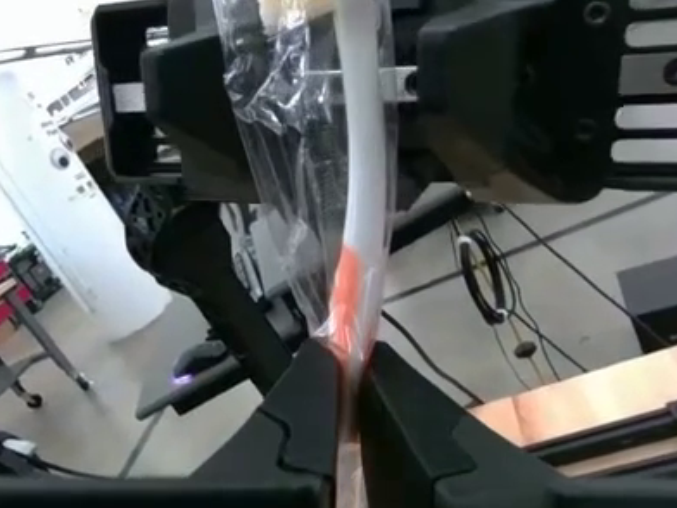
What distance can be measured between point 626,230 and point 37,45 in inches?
170.81

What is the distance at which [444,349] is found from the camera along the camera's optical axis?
2371 mm

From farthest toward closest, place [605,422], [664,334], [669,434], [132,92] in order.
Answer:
[664,334]
[605,422]
[669,434]
[132,92]

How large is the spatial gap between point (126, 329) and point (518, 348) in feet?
11.942

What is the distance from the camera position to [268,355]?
1.777 ft

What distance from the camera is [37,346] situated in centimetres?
438.5

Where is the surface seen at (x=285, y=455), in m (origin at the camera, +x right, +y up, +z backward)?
(-0.006, -0.023, -0.062)

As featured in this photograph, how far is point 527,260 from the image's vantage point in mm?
2735

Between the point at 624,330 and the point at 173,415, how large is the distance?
85.87 inches

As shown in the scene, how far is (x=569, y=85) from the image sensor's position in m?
0.138

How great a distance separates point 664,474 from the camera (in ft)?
1.659

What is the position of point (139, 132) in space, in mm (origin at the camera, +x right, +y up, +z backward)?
(-69, 42, -187)

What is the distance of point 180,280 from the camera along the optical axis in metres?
0.494

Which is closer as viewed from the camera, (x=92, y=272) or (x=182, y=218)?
(x=182, y=218)

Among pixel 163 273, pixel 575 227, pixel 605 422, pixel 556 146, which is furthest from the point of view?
pixel 575 227

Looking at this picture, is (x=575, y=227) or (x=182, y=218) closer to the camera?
(x=182, y=218)

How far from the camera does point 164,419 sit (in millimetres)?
2947

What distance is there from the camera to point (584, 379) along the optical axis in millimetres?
669

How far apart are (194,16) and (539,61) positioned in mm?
87

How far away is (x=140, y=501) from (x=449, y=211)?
1021 mm

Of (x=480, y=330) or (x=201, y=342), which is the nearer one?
(x=201, y=342)

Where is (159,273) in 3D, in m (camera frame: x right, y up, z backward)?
(-0.157, -0.017, -0.478)

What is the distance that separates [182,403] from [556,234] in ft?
7.531
